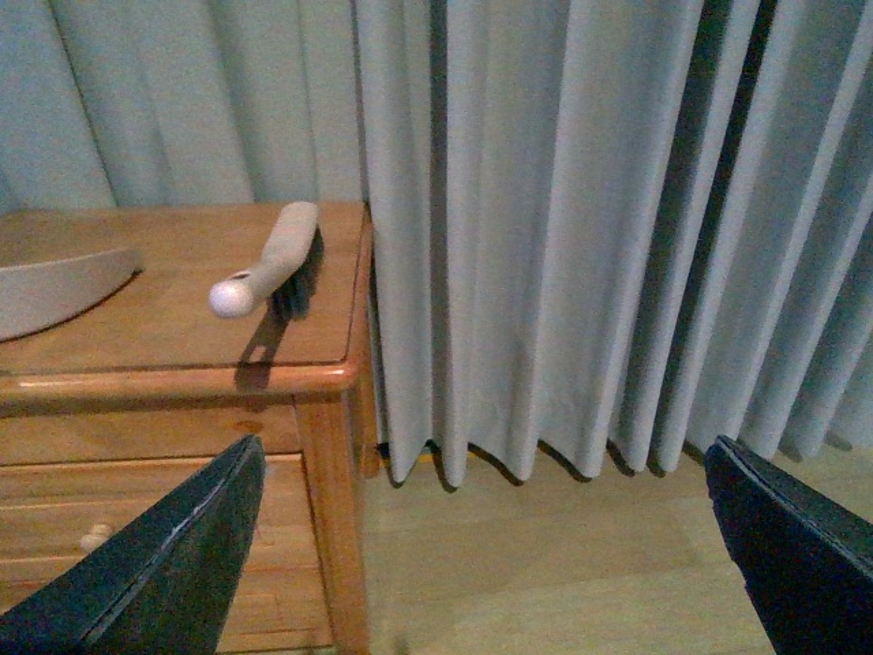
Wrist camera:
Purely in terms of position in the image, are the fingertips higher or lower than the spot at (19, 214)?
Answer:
Lower.
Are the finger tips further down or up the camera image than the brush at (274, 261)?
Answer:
Down.
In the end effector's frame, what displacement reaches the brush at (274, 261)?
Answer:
Left 13.0cm, down 8.6cm and forward 30.2cm.
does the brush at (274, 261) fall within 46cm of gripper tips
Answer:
Yes.
